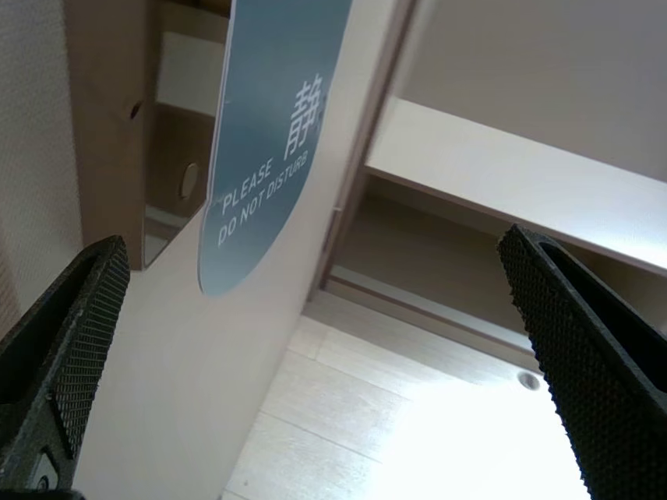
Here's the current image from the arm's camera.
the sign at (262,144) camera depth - 152 millimeters.
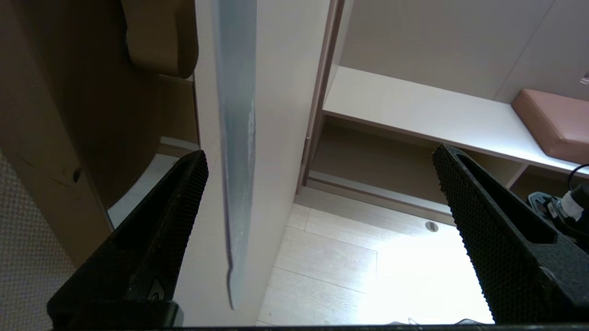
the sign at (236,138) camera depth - 283 millimeters.
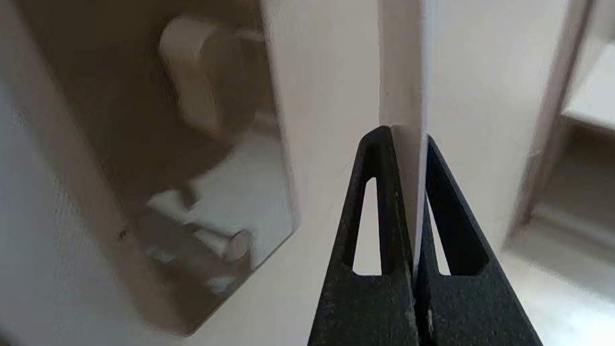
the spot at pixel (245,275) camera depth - 258 millimeters.
